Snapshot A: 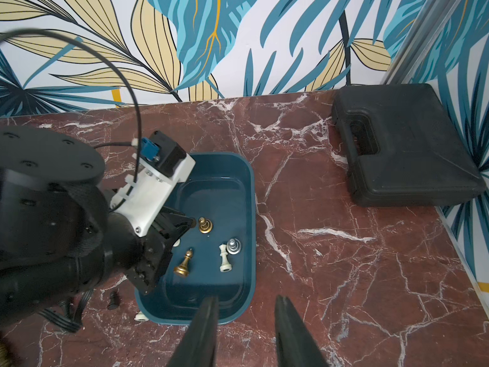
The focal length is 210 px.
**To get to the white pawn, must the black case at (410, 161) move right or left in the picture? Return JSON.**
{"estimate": "left"}

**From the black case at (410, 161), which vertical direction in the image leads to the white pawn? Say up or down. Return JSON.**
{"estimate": "down"}

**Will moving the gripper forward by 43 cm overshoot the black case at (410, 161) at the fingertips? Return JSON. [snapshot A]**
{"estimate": true}

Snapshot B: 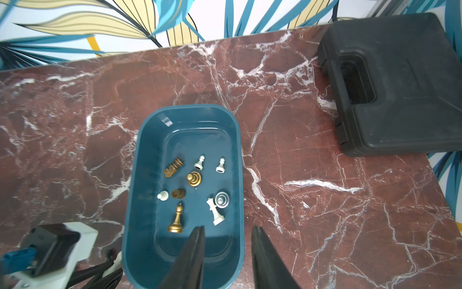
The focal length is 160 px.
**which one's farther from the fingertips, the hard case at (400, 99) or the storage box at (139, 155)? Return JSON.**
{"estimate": "hard case"}

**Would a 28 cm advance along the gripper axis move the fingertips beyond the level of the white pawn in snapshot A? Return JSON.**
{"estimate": true}

